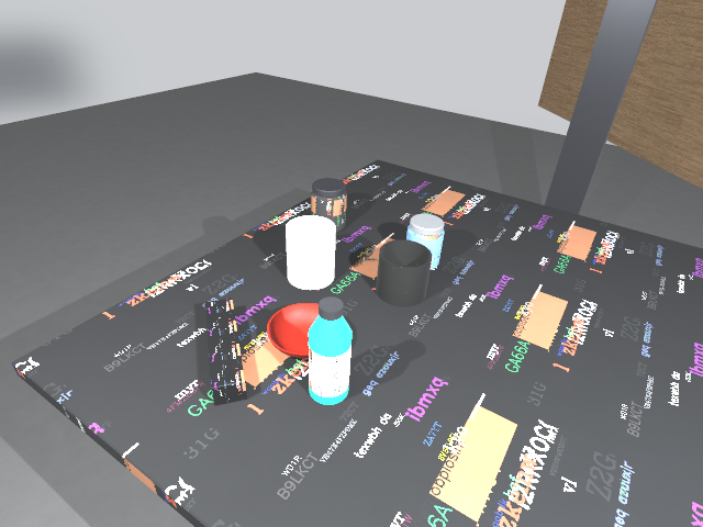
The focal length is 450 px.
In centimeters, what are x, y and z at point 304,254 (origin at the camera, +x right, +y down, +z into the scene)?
(-8.0, -1.6, 78.0)

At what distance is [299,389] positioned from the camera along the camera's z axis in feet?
2.07

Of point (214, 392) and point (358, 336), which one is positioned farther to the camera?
point (358, 336)

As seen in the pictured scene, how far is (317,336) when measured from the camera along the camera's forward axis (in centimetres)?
55.6

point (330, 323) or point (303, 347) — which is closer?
point (330, 323)

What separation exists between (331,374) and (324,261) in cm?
26.4

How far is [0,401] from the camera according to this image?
163.2cm

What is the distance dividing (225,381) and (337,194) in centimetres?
48.5

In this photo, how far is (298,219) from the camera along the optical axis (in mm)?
829

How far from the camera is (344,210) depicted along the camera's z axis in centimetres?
98.3

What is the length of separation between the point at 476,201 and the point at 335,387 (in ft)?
2.43

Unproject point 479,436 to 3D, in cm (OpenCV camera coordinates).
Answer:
(16.4, 22.2, 58.2)

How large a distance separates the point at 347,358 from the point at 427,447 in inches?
5.82

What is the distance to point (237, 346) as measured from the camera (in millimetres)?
646

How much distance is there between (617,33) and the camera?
167.2 centimetres

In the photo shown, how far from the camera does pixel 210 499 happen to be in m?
0.50
